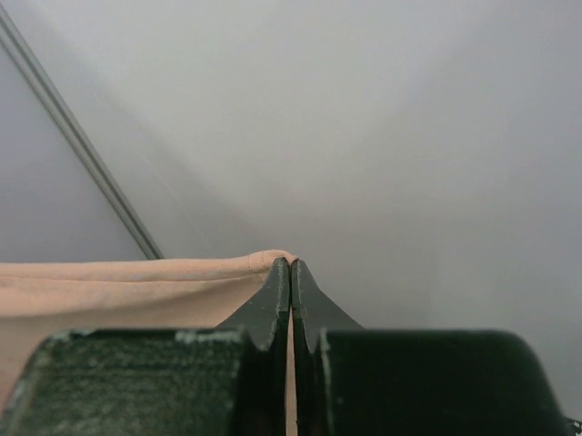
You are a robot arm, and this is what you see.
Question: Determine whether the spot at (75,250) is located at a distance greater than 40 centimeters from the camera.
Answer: Yes.

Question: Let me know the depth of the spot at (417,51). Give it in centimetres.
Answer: 33.7

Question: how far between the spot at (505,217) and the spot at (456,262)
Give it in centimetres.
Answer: 9.6

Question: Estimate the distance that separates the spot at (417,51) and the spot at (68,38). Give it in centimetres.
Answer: 55.3

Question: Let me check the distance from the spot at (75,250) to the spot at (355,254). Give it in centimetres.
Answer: 61.2

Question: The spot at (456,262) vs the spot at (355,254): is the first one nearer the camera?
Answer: Yes.

